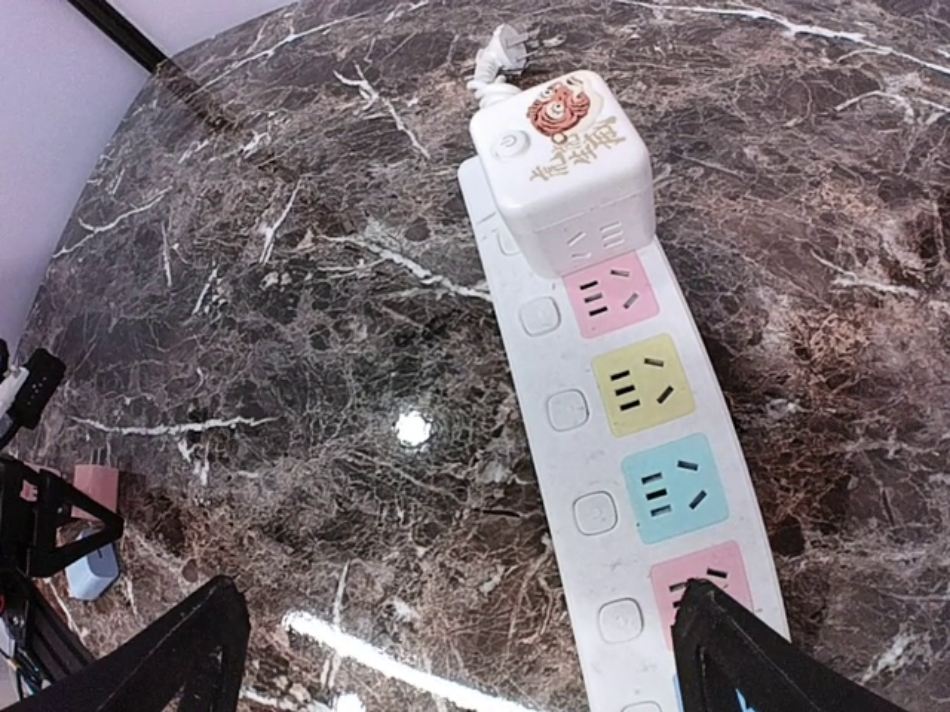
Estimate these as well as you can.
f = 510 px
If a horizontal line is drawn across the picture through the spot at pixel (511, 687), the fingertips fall above it.
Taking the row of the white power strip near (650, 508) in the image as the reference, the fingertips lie below it.
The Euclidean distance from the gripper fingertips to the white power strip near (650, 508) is 10.4 centimetres.
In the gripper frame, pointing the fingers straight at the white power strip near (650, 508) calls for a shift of 6.8 centimetres right and 3.6 centimetres down.
